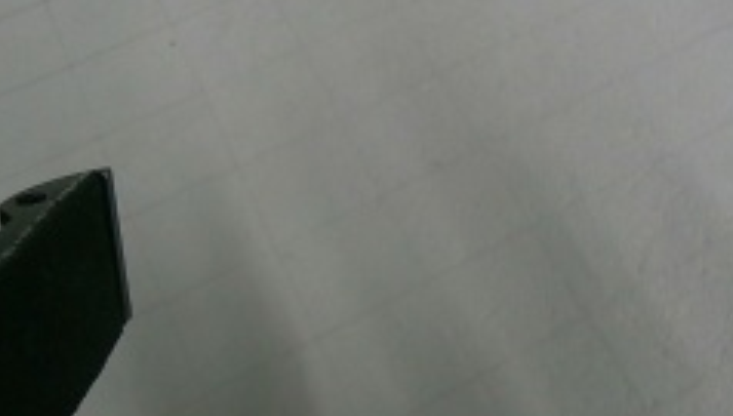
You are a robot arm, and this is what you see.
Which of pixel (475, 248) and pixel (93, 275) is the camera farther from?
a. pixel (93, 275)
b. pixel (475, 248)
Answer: b
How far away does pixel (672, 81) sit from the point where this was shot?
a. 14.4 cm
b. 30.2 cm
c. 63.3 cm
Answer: a
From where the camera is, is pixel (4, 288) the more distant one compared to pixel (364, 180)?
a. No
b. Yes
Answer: a
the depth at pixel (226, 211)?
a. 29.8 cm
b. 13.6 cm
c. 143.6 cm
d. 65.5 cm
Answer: b
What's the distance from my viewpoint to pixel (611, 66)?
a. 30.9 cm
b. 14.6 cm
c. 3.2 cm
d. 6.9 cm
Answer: b
